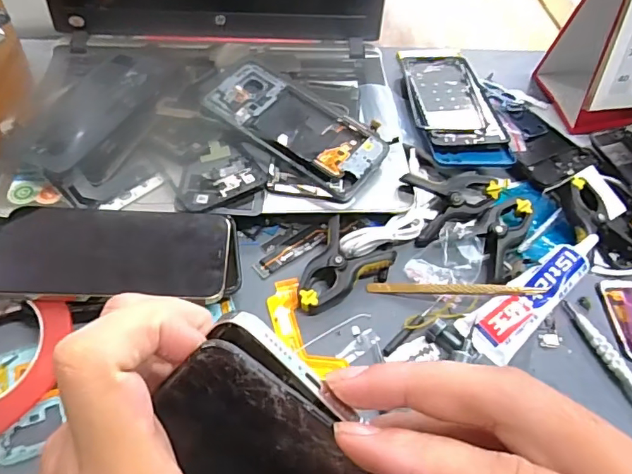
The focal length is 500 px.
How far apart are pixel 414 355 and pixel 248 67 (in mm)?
298

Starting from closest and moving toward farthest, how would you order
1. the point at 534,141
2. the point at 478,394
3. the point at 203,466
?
the point at 478,394
the point at 203,466
the point at 534,141

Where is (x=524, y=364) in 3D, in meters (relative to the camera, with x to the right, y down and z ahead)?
(0.150, 0.091, 0.359)

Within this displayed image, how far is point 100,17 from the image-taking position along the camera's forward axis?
556 mm

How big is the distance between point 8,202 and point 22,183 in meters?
0.020

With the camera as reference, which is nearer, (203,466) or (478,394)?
(478,394)

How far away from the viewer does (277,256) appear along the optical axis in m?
0.405

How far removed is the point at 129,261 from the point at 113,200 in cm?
8.0

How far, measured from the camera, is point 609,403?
34.7 centimetres

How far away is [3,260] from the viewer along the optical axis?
0.340 m

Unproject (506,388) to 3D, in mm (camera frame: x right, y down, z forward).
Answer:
(57, 45, 150)

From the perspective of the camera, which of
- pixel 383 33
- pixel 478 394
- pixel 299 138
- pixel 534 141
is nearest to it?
pixel 478 394

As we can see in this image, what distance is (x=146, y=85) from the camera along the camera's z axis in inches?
18.32

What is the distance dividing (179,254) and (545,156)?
35.4 centimetres

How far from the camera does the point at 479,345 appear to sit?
1.179 feet

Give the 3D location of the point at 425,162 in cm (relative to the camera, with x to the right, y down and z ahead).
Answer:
(10.2, -7.0, 46.8)

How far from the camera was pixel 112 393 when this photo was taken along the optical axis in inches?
5.75

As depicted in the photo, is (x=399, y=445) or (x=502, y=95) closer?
(x=399, y=445)

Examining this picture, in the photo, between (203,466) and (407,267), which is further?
(407,267)

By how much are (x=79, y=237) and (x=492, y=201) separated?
1.077ft

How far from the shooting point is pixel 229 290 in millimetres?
369

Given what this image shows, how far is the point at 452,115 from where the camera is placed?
1.588 ft
